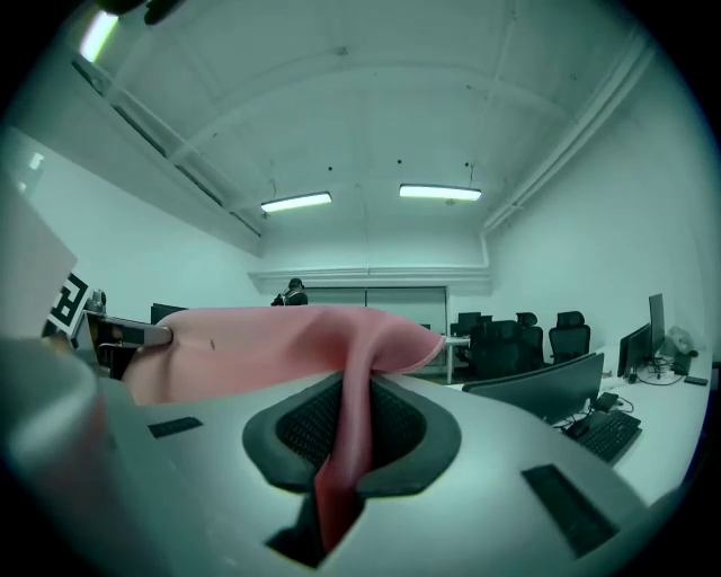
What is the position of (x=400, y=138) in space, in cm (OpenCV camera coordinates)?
(58.4, -193.5, 179.9)

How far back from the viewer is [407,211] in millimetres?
3331

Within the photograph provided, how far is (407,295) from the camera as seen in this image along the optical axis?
3.600 m

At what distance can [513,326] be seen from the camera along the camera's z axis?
1.029m

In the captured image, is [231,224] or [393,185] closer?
[393,185]

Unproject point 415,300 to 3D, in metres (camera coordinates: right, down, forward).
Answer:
(1.275, 0.344, 3.560)

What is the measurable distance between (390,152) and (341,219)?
187.3 cm

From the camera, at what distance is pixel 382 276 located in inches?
141.27

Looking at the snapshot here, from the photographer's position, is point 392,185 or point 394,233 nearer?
point 392,185

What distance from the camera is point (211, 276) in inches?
100.67

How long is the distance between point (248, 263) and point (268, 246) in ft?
2.327

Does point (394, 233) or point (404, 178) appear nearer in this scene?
point (404, 178)

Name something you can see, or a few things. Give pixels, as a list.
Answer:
- pink sheet (350,428)

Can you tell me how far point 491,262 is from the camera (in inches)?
117.78

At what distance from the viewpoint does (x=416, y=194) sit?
2.099 m

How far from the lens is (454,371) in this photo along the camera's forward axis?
2.740 m

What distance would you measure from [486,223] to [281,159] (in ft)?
12.178

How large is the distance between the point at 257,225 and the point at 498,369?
5093 millimetres
